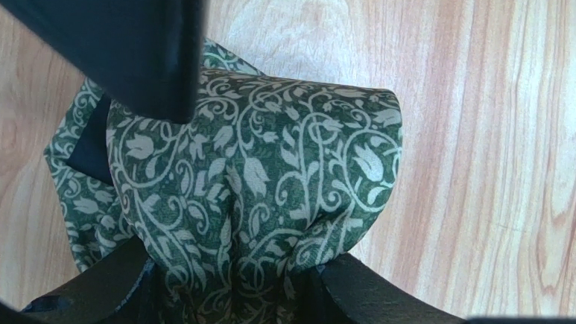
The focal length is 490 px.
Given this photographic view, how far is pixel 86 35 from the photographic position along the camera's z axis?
69 mm

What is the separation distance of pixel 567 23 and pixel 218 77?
133mm

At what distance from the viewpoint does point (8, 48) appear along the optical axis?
14.6 cm

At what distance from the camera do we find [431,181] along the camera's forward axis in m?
0.17

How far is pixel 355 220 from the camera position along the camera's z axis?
0.335 ft

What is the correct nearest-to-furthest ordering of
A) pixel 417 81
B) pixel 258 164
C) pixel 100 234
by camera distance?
1. pixel 258 164
2. pixel 100 234
3. pixel 417 81

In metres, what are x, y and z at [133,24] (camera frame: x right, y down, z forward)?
(-0.022, -0.020, 0.067)

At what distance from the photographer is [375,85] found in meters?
0.17

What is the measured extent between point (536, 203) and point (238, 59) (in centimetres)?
11.4

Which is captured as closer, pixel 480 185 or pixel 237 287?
pixel 237 287

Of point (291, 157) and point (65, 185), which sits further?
point (65, 185)

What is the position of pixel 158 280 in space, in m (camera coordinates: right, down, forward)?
(-0.027, 0.025, 0.099)

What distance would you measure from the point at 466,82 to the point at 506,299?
2.99 inches

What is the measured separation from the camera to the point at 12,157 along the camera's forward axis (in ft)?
0.48

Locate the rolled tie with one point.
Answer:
(257, 177)

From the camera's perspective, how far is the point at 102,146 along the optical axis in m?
0.14

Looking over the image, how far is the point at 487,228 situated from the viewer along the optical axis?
0.569 ft
